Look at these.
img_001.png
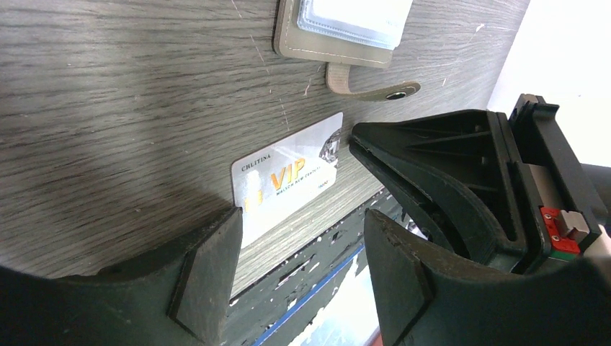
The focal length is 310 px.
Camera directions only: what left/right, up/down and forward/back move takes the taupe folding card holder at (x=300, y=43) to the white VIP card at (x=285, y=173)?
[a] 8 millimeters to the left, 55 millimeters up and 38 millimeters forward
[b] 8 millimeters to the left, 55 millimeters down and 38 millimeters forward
b
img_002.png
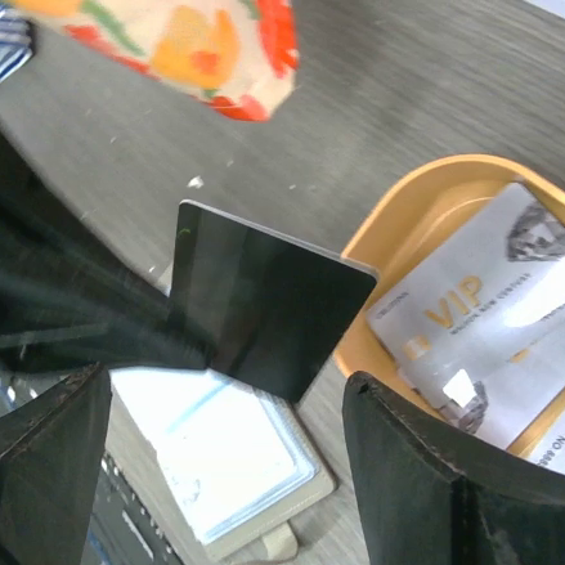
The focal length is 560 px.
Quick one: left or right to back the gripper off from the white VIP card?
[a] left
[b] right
a
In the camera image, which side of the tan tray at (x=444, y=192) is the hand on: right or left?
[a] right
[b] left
b
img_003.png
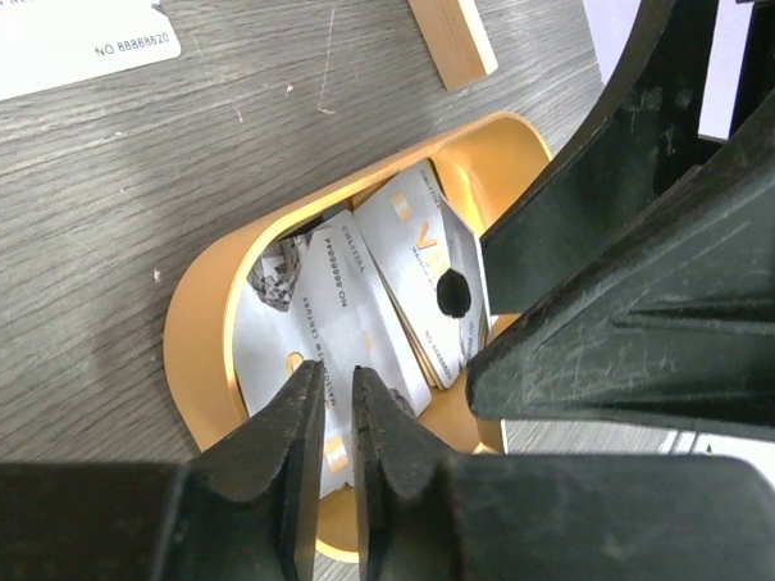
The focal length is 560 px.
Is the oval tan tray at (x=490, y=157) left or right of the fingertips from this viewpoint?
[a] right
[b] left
a
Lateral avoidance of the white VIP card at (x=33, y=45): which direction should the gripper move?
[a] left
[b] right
b
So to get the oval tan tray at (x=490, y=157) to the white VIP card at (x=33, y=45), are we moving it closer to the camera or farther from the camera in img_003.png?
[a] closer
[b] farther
a
